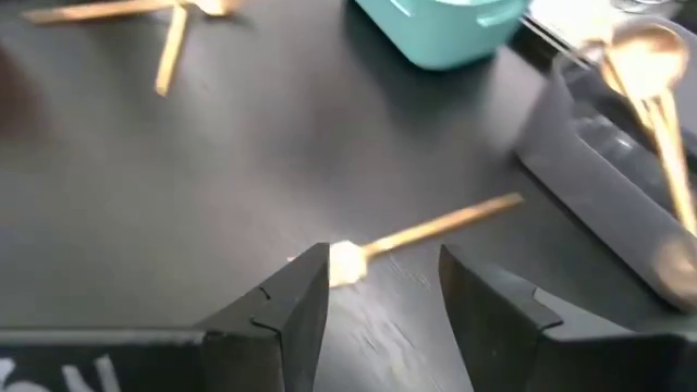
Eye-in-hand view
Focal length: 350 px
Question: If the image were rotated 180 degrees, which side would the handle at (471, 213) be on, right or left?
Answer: left

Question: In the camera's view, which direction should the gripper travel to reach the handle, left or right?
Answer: right

